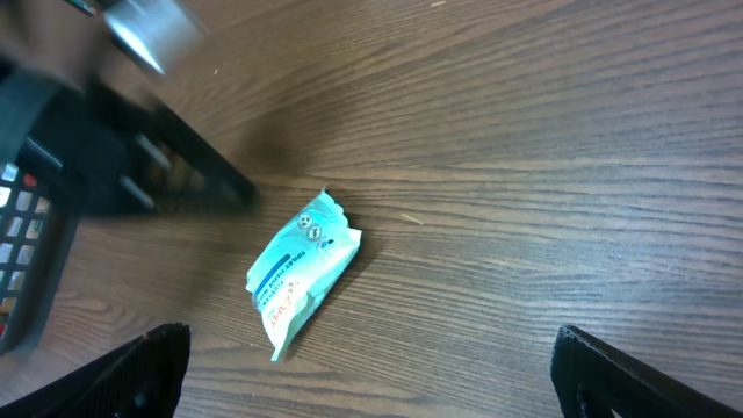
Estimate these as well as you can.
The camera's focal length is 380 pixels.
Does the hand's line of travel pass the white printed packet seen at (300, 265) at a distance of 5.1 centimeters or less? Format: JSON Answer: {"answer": false}
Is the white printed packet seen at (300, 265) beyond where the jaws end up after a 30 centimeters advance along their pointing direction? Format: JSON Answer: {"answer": false}
